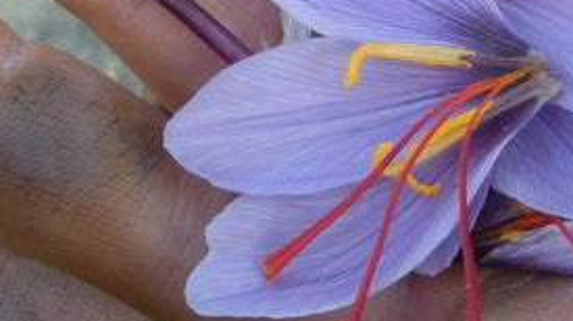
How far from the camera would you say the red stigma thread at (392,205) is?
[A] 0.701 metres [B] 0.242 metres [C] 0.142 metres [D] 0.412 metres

[B]

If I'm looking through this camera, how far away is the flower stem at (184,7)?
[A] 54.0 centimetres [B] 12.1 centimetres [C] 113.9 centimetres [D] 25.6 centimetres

[D]

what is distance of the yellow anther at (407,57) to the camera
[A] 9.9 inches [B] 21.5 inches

[A]

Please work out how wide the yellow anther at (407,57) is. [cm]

0.2 centimetres

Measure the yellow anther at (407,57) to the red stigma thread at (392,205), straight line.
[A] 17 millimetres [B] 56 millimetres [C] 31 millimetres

[A]

